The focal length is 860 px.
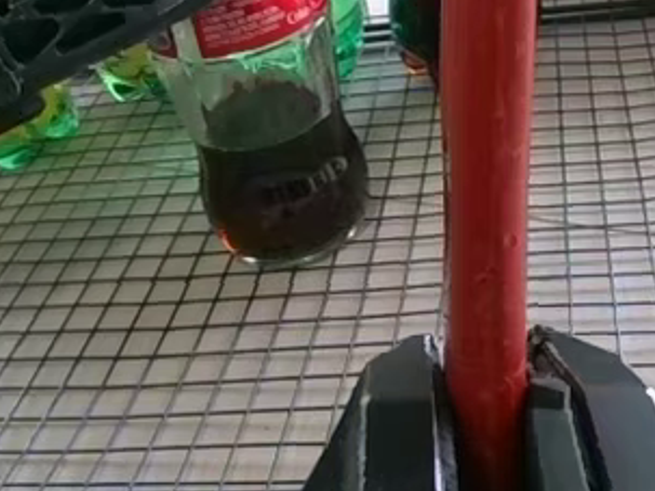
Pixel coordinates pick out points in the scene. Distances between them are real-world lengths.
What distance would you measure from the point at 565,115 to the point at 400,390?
26.3 centimetres

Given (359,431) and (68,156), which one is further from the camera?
(68,156)

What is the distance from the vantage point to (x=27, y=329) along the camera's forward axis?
10.98 inches

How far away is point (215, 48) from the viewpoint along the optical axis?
0.754 feet

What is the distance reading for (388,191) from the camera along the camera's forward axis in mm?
304

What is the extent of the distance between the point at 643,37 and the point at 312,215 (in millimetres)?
180

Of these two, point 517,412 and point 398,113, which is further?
point 398,113

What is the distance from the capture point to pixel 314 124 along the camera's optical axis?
253 mm

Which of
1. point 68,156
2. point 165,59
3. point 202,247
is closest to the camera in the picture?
point 165,59

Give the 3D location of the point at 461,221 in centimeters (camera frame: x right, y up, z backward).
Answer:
(1.1, 0.2, -7.1)

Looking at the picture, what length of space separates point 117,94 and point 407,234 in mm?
170

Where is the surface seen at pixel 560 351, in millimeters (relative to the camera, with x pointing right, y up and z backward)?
(24, -11, -84)

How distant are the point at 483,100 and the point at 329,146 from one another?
7.54 inches

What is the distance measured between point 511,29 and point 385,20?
33.2 centimetres

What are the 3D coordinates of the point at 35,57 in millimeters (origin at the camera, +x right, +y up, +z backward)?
(-59, 38, -181)

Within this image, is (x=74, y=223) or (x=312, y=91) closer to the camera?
(x=312, y=91)

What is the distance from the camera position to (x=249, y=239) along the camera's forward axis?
0.268 metres

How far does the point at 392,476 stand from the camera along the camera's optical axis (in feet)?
0.218

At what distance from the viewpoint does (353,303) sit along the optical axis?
259mm

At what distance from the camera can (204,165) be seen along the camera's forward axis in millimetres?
265

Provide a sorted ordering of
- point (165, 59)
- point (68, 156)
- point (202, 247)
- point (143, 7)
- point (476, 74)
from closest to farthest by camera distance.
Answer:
point (476, 74) < point (143, 7) < point (165, 59) < point (202, 247) < point (68, 156)

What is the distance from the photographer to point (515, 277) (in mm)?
71

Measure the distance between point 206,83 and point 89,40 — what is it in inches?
2.28
